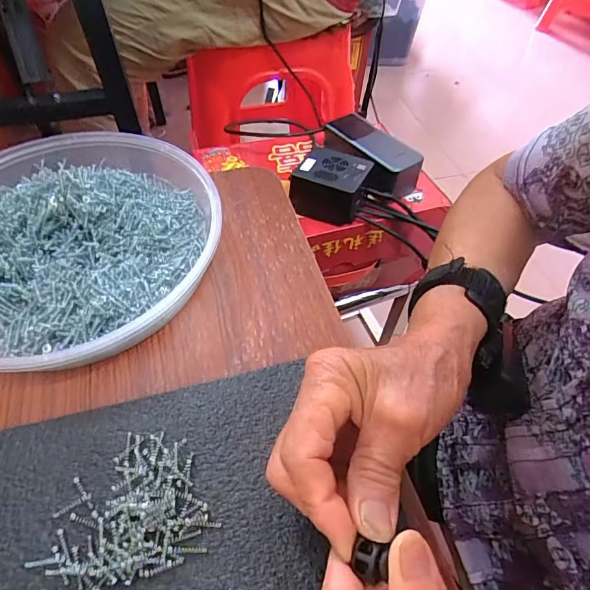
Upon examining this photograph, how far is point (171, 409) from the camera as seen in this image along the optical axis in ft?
0.879

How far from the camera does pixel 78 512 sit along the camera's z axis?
0.230m

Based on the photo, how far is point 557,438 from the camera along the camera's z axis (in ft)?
0.890

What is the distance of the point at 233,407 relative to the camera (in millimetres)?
269

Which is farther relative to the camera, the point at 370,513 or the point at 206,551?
the point at 206,551

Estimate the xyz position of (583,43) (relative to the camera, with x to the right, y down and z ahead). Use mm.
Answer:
(1225, -1068, 1794)

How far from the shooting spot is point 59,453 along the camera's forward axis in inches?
9.86

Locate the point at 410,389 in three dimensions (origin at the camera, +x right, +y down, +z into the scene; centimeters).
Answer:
(5.3, 4.3, 19.2)

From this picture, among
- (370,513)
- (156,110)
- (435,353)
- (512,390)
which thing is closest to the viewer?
(370,513)

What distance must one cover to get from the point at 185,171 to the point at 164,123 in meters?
0.990

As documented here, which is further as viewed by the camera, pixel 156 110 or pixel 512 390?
pixel 156 110

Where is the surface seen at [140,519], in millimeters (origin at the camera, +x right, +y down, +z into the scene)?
(-82, 119, 224)

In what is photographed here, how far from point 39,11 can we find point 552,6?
1.813 meters

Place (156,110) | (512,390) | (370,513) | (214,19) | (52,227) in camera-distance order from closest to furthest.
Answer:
(370,513) → (512,390) → (52,227) → (214,19) → (156,110)

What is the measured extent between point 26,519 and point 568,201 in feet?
1.234

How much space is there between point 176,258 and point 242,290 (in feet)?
0.191

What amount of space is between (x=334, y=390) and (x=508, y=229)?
7.39 inches

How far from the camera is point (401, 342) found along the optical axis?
21.5 centimetres

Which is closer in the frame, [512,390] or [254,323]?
[512,390]

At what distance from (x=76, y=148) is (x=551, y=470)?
1.498ft

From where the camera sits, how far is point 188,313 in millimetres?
322

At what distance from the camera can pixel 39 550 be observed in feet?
0.724

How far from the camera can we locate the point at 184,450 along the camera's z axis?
25.1cm
